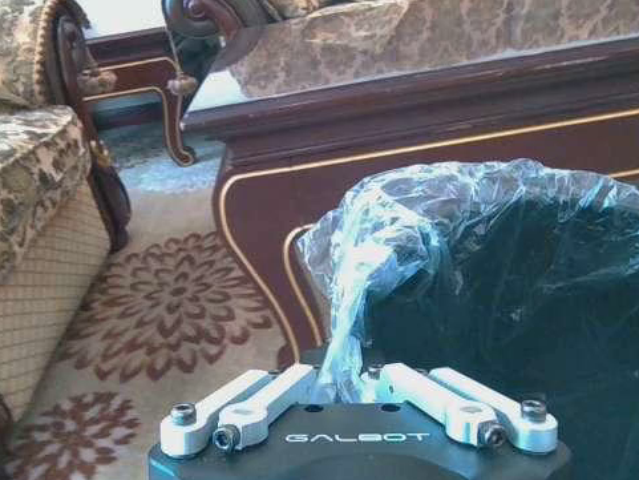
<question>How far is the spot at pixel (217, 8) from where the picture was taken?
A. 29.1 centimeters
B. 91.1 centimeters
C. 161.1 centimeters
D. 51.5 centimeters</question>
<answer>C</answer>
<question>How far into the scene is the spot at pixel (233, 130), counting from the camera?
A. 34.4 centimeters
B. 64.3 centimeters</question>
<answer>B</answer>
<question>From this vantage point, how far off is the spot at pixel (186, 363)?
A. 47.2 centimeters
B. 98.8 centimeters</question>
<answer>B</answer>
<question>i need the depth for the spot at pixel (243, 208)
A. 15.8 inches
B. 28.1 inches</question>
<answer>B</answer>
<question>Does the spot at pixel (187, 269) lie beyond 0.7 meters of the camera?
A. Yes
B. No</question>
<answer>A</answer>
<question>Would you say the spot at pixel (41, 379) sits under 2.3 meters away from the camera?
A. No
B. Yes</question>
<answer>B</answer>
